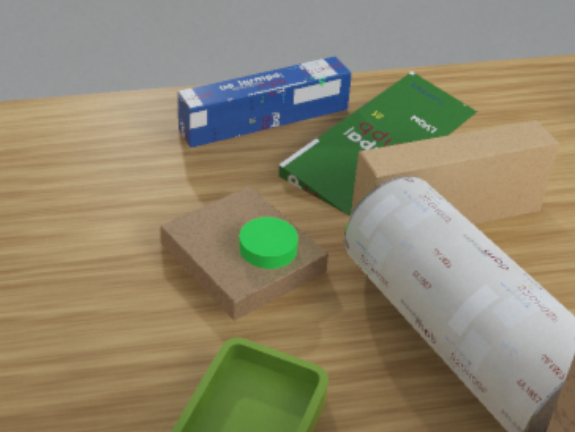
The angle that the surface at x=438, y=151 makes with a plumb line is 90 deg.
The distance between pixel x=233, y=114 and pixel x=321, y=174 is 66 mm.
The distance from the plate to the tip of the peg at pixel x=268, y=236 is 8 mm.
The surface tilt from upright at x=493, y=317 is 57 deg.
